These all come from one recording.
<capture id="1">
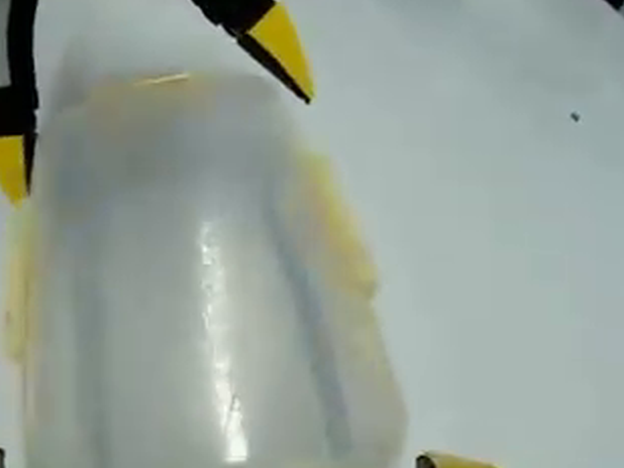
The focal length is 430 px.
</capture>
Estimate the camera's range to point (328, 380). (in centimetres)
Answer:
18.6
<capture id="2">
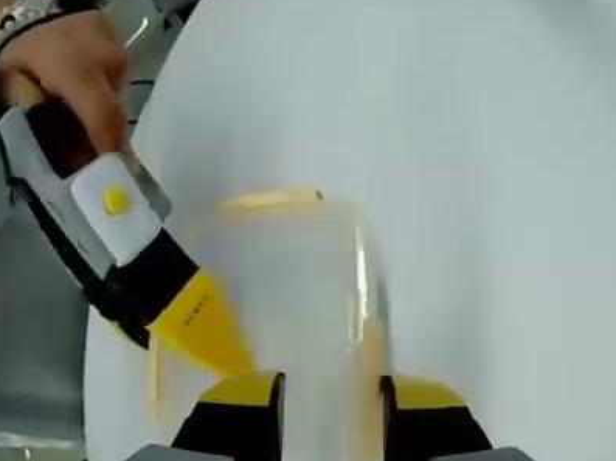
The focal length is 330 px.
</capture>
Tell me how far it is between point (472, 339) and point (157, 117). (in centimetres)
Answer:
38.0
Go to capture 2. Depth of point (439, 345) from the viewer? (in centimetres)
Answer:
17.8
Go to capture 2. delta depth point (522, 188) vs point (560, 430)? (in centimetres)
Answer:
6.4
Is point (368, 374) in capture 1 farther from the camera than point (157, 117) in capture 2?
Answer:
no
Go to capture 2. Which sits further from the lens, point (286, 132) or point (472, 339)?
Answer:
point (286, 132)
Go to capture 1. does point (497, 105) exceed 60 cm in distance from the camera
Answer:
no
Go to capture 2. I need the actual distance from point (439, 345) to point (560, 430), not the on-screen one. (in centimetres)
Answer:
10.7
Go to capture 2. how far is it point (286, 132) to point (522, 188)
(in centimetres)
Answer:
19.2
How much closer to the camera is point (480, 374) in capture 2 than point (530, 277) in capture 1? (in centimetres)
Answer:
7.2
